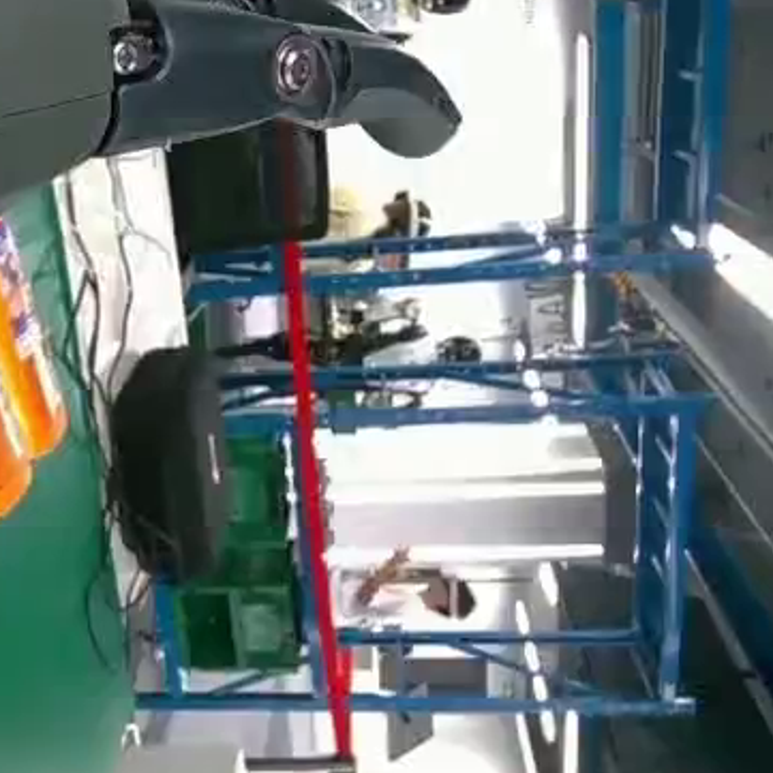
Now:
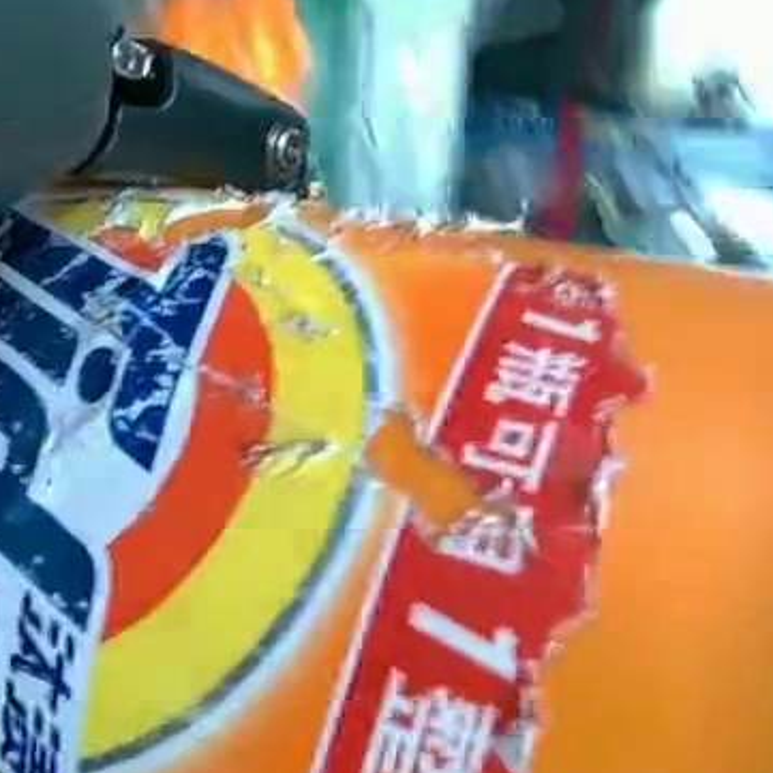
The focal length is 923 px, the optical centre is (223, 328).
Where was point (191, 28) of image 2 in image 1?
out of view
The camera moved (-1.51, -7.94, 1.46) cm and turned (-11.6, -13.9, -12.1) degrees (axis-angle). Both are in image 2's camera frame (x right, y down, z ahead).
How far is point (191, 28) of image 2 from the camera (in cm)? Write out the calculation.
In image 1: out of view, so can't triangulate
Depth by eye ≈ 54.0 cm
